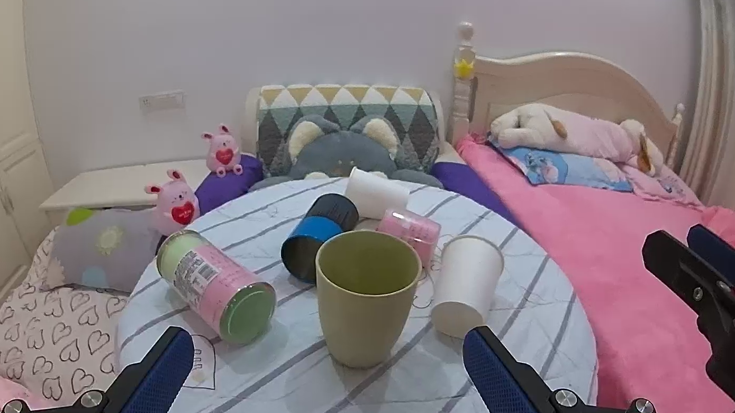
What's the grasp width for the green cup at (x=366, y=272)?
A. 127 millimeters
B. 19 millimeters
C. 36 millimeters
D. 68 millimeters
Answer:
D
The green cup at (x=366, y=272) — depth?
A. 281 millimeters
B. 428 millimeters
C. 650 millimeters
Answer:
A
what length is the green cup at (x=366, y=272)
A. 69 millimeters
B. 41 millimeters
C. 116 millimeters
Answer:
C
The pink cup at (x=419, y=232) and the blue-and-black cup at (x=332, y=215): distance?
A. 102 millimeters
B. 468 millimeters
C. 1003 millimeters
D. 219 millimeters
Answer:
A
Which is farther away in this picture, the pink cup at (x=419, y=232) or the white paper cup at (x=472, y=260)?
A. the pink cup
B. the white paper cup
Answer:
A
